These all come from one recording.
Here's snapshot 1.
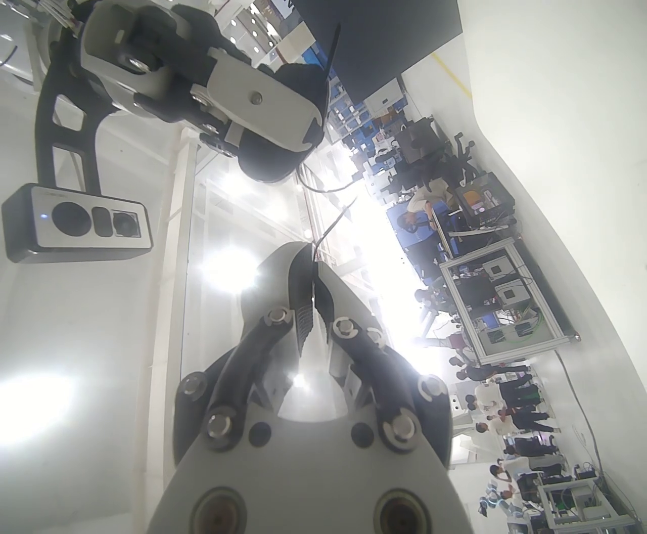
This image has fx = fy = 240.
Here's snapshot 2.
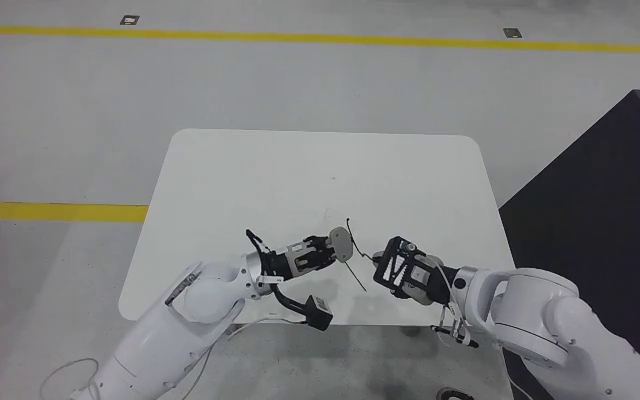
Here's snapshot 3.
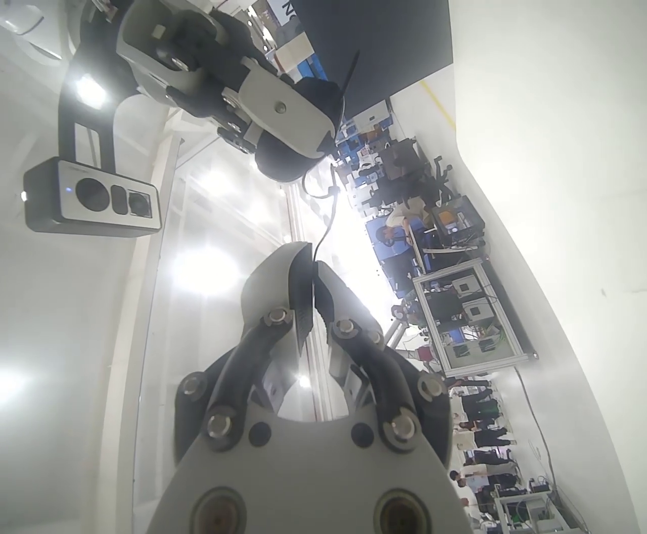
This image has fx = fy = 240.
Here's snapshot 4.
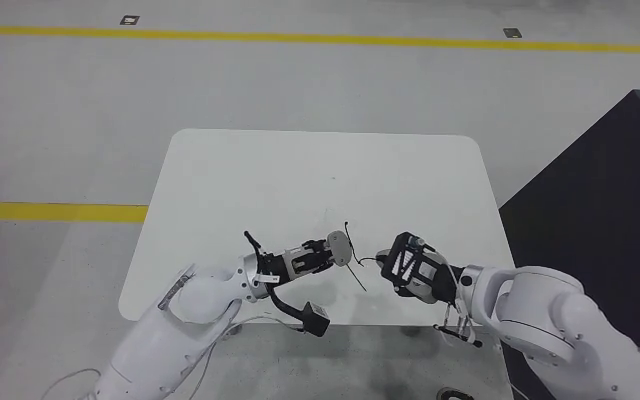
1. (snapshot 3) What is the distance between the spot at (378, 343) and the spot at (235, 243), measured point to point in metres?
5.65m
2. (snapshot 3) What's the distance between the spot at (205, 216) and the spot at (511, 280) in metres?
5.22m
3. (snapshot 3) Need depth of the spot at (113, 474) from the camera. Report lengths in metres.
2.80m
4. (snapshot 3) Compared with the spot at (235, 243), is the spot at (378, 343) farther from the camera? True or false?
false
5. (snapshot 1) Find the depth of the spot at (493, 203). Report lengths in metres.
2.45m
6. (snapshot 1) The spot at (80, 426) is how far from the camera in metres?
2.64m
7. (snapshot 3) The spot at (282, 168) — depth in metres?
0.13m
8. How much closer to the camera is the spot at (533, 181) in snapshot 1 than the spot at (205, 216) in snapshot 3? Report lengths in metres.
4.65m
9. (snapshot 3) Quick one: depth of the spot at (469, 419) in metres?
4.29m
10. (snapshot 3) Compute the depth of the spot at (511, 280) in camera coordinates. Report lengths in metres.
2.34m
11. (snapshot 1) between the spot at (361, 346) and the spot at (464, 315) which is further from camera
the spot at (464, 315)
